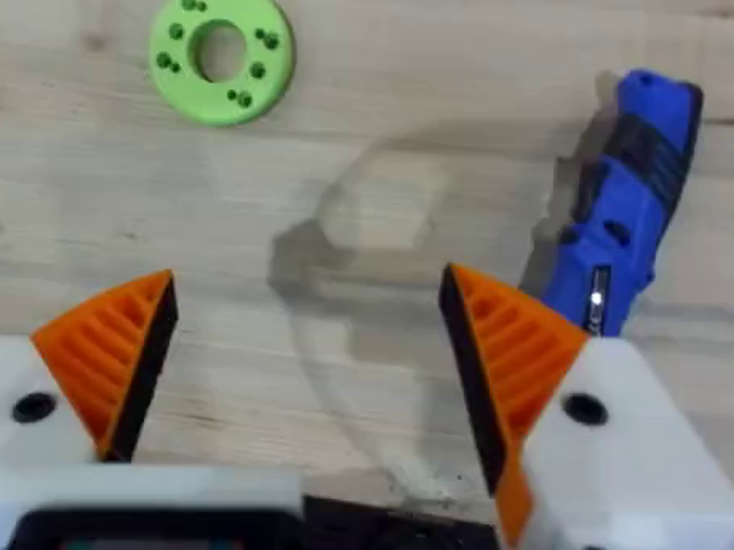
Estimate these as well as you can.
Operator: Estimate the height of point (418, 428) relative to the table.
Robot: Point (418, 428) is 0 millimeters above the table.
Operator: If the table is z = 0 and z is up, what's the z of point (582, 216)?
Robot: Relative to the table, the height of point (582, 216) is 28 millimeters.
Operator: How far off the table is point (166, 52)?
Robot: Measured up from the table, point (166, 52) is at 18 millimeters.
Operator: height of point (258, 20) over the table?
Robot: Point (258, 20) is 20 millimeters above the table.
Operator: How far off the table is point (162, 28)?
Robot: Point (162, 28) is 20 millimeters above the table.
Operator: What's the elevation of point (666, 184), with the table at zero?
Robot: Point (666, 184) is 37 millimeters above the table.
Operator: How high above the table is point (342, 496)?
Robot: Measured up from the table, point (342, 496) is at 0 millimeters.
